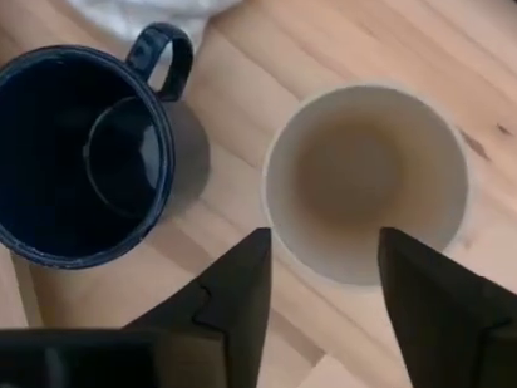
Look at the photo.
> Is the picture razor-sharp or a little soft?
The picture is a little soft.
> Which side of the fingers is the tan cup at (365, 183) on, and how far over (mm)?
right by 36 millimeters
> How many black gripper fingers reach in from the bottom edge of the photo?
Two
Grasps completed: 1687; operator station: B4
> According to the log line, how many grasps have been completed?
1687 grasps
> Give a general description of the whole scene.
Two drinking vessels sit on a light wooden surface, seen from above. One is a dark navy mug with a handle, and the other is a pale, round cup near a black gripper. A bit of whitish material shows at the top edge.
